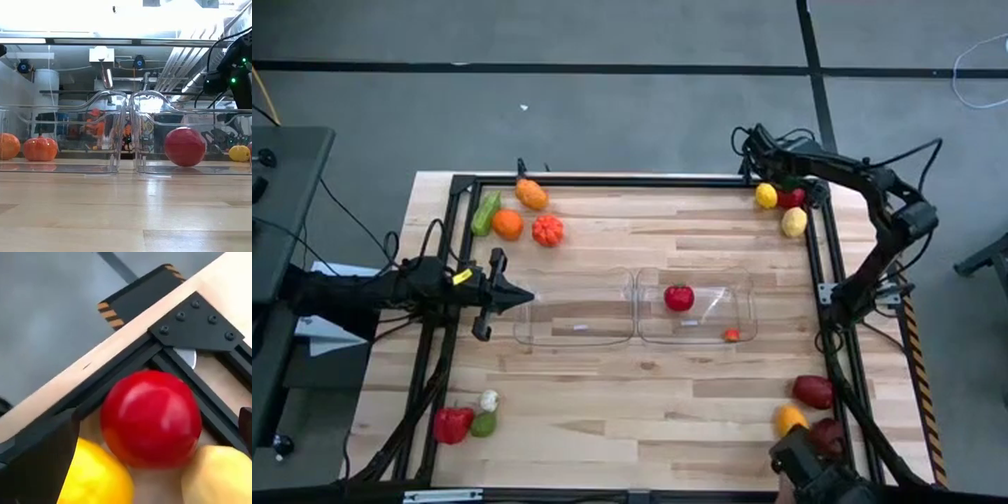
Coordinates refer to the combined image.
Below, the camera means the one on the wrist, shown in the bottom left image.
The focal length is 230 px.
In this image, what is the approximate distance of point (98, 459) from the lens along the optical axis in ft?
0.470

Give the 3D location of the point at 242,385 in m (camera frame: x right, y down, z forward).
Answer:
(0.104, 0.007, 0.195)

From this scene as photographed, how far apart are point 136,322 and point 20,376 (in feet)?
3.205

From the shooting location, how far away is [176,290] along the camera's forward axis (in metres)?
0.222

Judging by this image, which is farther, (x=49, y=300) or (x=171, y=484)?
(x=49, y=300)

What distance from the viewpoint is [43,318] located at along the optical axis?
114.5cm

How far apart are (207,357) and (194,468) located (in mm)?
100

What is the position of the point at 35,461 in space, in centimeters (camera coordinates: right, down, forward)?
(-2.8, 2.6, 7.2)

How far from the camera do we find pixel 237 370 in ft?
0.637

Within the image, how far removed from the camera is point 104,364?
0.616 ft

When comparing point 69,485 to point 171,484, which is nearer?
point 69,485

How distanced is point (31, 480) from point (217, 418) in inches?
5.80

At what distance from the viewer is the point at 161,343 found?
0.190m

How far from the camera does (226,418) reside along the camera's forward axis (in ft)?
0.584

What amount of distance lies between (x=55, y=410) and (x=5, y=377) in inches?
39.48

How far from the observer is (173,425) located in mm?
139

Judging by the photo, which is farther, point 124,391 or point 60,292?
point 60,292
